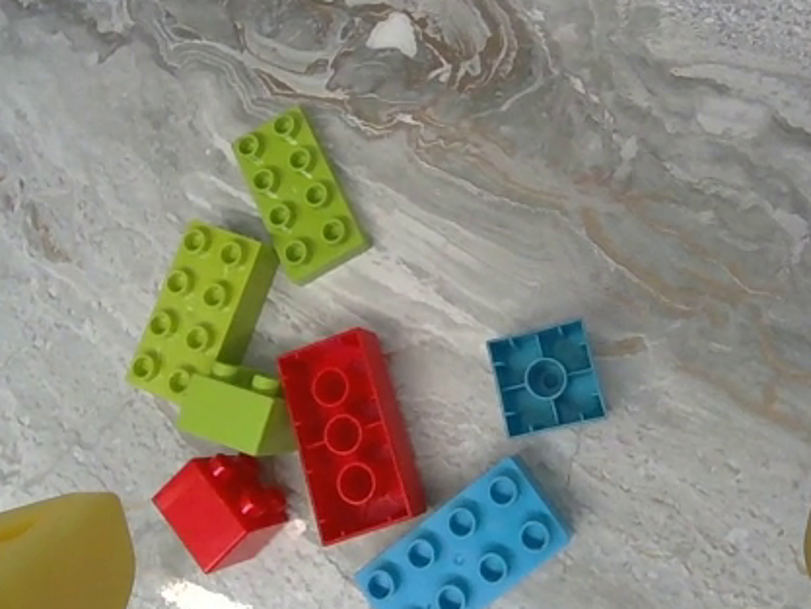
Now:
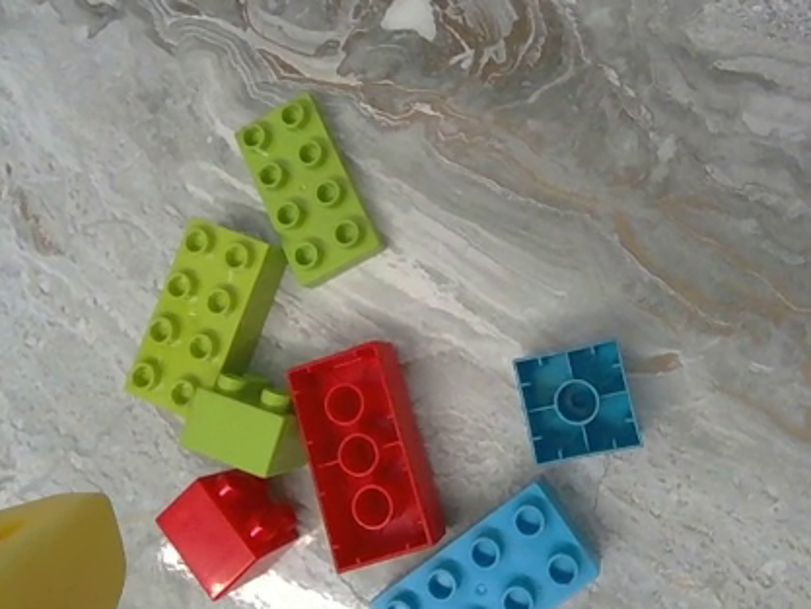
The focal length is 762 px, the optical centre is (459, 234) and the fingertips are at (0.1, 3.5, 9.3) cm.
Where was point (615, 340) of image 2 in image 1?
[580, 321]
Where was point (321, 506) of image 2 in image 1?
[309, 484]
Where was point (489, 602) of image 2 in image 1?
[466, 570]
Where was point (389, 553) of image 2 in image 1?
[373, 526]
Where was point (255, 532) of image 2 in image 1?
[246, 509]
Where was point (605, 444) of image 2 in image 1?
[573, 417]
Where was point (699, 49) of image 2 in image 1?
[656, 58]
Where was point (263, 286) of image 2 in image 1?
[256, 282]
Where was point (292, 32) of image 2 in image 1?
[285, 52]
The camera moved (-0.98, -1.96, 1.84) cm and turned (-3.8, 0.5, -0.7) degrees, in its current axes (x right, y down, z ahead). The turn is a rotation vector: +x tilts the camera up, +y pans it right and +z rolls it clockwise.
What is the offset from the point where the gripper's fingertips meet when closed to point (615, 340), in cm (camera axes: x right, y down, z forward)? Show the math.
Match in image 1: (580, 321)
Lens distortion: small
With the camera's turn undone = (580, 321) rotated by (3.8, -0.5, 0.7) degrees = (572, 271)
Parallax in y = 271 - 340 = -69 px
Pixels from centre = 271 - 234 = 37 px
Depth = (focal length * move down - pixels from centre * move ahead) / parallax = (762 * (-1.96) - 37 * 1.84) / (-69) = (-1493.52 - 68.08) / (-69) = -1561.6 / (-69) = 22.6 cm
Right of the camera = (x - centre x) * depth / focal length = (615 - 459) * 22.6 / 762 = 4.6 cm
Down from the camera = (y - centre y) * depth / focal length = (340 - 234) * 22.6 / 762 = 3.1 cm
Offset = (right, down, depth) - fingertips = (4.6, 3.1, 22.6) - (0.1, 3.5, 9.3) = (4.5, -0.4, 13.3) cm
Is that point where the fingertips would close? no
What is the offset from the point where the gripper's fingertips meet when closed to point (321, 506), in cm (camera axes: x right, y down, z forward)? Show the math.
Match in image 1: (309, 484)
Lens distortion: small
With the camera's turn undone = (309, 484) rotated by (3.8, -0.5, 0.7) degrees = (302, 428)
Parallax in y = 428 - 506 = -78 px
Pixels from centre = 428 - 234 = 194 px
Depth = (focal length * move down - pixels from centre * move ahead) / parallax = (762 * (-1.96) - 194 * 1.84) / (-78) = (-1493.52 - 356.96) / (-78) = -1850.48 / (-78) = 23.7 cm
Right of the camera = (x - centre x) * depth / focal length = (321 - 459) * 23.7 / 762 = -4.3 cm
Down from the camera = (y - centre y) * depth / focal length = (506 - 234) * 23.7 / 762 = 8.5 cm
Offset = (right, down, depth) - fingertips = (-4.3, 8.5, 23.7) - (0.1, 3.5, 9.3) = (-4.4, 5.0, 14.4) cm
Is that point where the fingertips would close? no
